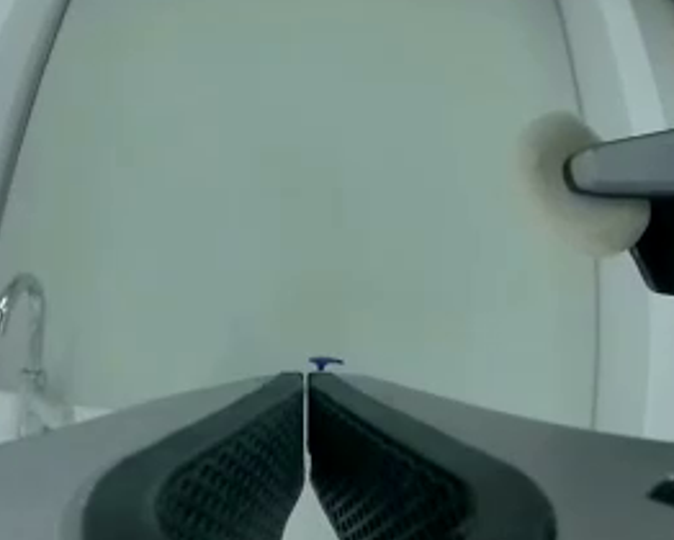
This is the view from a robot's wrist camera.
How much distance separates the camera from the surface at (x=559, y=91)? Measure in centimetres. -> It's 107.6 centimetres away.
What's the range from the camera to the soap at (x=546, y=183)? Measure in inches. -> 8.2 inches, roughly.
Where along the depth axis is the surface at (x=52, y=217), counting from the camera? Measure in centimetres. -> 68.9 centimetres or so.
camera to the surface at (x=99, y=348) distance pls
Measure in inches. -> Looks like 27.7 inches.
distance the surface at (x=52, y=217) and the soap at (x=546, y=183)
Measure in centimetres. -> They're about 86.4 centimetres apart.
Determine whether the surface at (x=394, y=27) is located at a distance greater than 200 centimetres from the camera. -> No.
